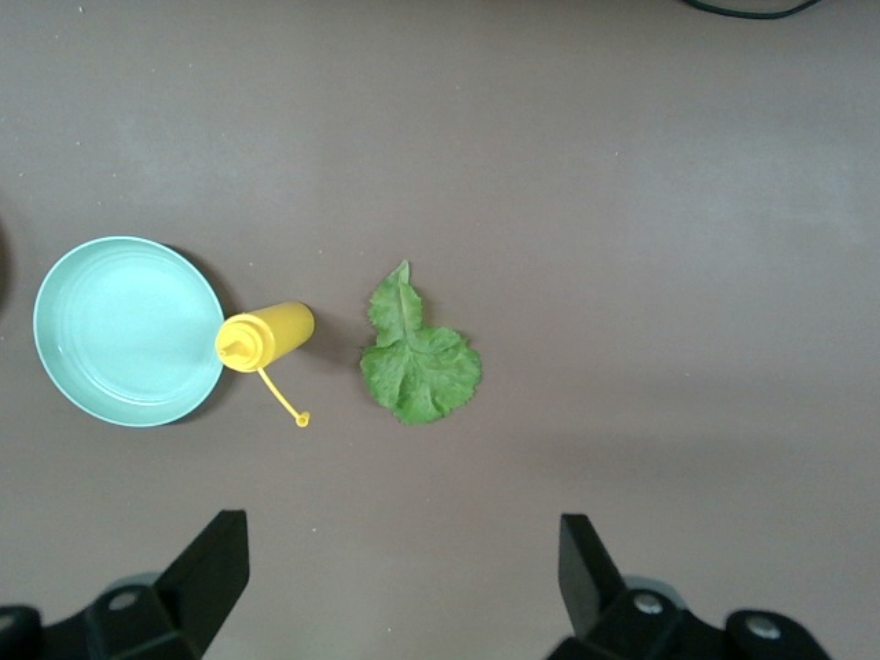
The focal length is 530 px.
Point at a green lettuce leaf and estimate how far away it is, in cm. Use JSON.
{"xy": [420, 360], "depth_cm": 55.8}
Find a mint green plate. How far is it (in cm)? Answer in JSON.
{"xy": [128, 332], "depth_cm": 56.0}
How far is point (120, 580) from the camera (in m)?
0.614
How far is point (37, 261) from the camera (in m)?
0.556
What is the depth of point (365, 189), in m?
0.540
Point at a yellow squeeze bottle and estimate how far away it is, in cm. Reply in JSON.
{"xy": [268, 337], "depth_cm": 42.7}
